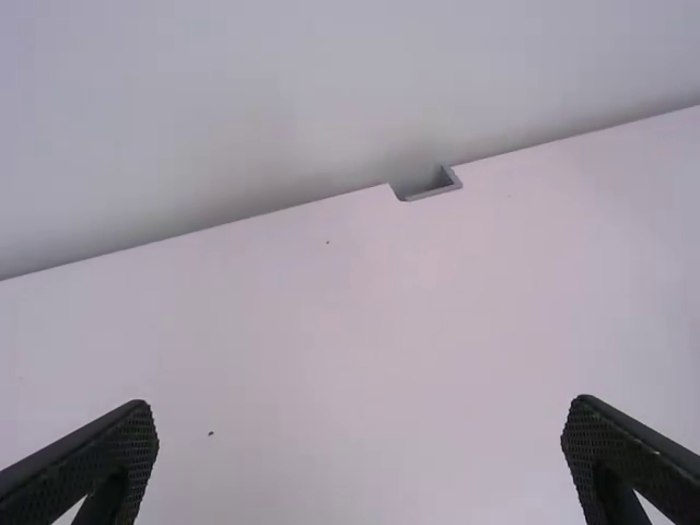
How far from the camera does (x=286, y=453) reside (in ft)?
0.879

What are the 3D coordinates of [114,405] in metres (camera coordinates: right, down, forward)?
(-0.166, 0.094, 0.287)

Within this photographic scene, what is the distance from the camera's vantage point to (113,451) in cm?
7.9

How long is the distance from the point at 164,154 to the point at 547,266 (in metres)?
0.326

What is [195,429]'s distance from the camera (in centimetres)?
27.7

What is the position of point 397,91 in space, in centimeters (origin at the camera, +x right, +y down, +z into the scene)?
(3.3, -15.2, 36.8)

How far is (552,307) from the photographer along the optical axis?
1.081ft

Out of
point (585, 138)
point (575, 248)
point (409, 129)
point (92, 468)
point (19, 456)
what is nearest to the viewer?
point (92, 468)

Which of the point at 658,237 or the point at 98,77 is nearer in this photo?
the point at 98,77

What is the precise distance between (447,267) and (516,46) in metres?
0.206

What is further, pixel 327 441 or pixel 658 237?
pixel 658 237

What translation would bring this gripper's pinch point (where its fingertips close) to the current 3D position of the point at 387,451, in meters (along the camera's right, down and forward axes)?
(0.017, 0.082, 0.173)

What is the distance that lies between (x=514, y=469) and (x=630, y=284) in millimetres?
184

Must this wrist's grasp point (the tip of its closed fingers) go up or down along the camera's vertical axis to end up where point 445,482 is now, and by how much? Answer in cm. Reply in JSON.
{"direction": "down", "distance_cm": 9.6}

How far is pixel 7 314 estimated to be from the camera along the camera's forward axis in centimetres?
33.1

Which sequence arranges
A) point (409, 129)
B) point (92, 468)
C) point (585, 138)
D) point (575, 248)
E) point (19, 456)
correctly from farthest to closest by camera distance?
point (585, 138)
point (409, 129)
point (575, 248)
point (19, 456)
point (92, 468)

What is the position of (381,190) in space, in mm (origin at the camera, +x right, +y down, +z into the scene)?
(21, -73, 413)

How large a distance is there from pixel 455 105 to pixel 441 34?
7.4cm

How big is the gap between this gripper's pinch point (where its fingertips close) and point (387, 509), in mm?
188

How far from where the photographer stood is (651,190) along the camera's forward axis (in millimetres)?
407

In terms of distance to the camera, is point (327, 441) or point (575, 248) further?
point (575, 248)

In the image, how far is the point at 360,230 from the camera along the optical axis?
15.02 inches

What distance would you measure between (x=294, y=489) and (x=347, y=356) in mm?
92

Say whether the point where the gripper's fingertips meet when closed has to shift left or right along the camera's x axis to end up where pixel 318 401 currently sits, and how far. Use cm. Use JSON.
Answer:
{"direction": "left", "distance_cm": 2.8}

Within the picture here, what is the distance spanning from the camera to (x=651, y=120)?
0.476 meters

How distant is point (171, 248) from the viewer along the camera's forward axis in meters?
0.370

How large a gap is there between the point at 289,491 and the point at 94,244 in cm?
28.1
